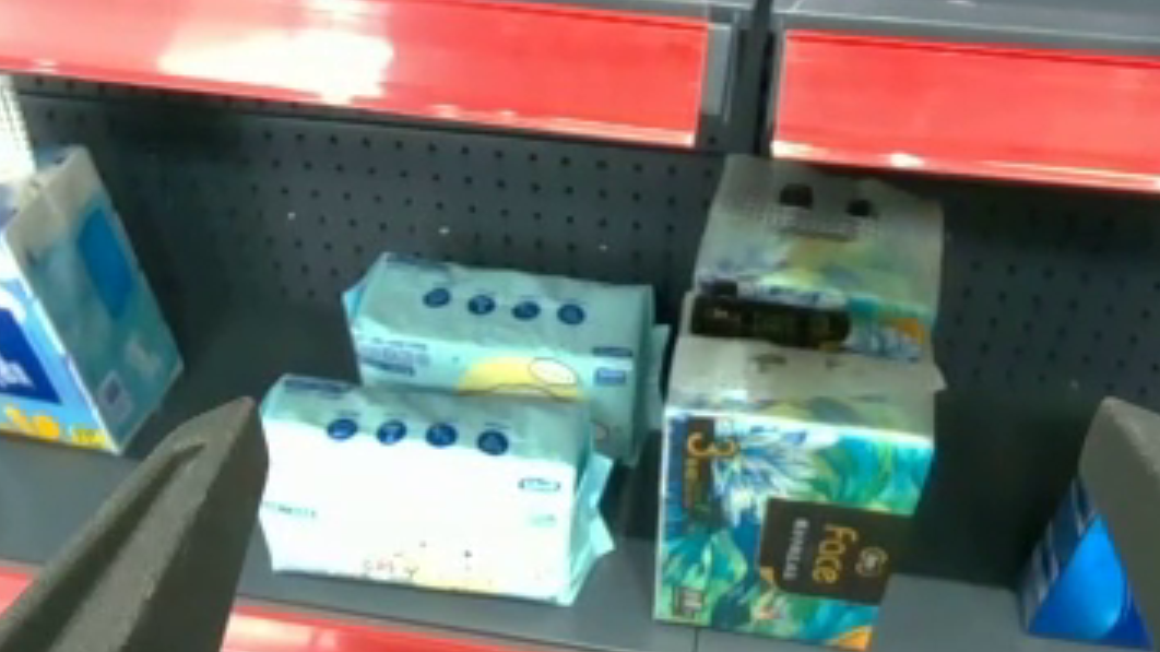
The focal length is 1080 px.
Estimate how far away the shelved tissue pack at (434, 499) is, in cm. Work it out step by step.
Actual size ~ 11.5 cm
Opposite edges: (427, 585), (444, 396)
Size in pixels = sqrt((444 - 427)**2 + (585 - 396)**2) = 190 px
Distance from the camera = focal length * actual size / size in pixels = 1080 * 11.5 / 190 = 65.4 cm
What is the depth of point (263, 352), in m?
0.81
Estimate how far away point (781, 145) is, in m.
0.35
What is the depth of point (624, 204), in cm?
73.5
